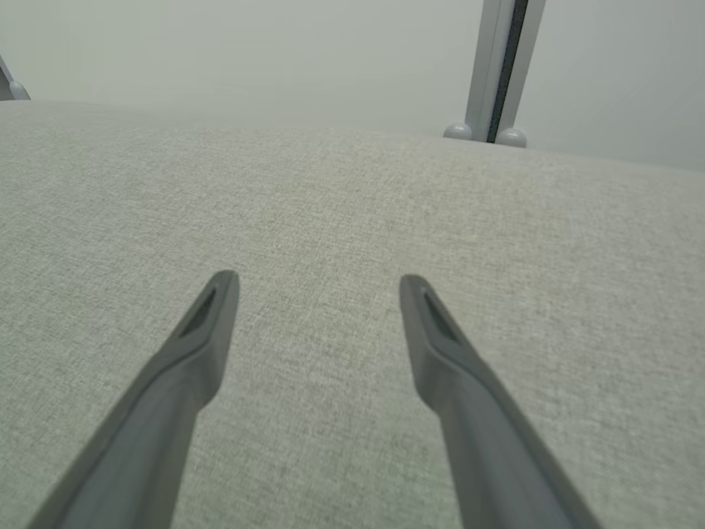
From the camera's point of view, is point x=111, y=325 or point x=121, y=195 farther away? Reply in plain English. Point x=121, y=195 is the more distant one.
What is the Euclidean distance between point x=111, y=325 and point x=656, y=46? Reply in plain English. About 0.573 m apart.
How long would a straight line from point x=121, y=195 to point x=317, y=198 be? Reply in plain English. It's about 0.126 m.
